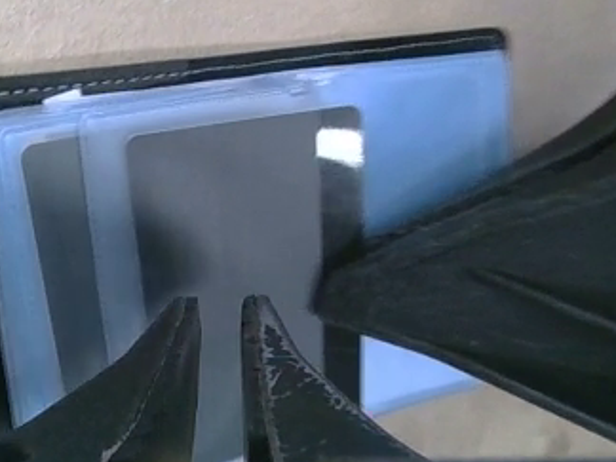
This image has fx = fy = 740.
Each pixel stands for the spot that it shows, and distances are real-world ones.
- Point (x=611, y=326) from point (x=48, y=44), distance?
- 13.2 centimeters
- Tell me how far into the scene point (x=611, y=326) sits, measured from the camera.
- 16.2 centimeters
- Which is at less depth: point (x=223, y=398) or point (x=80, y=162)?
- Point (x=80, y=162)
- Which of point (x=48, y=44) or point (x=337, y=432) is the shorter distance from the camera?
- Point (x=337, y=432)
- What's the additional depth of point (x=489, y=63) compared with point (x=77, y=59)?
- 5.1 centimeters
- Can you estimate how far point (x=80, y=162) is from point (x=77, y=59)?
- 2.2 centimeters
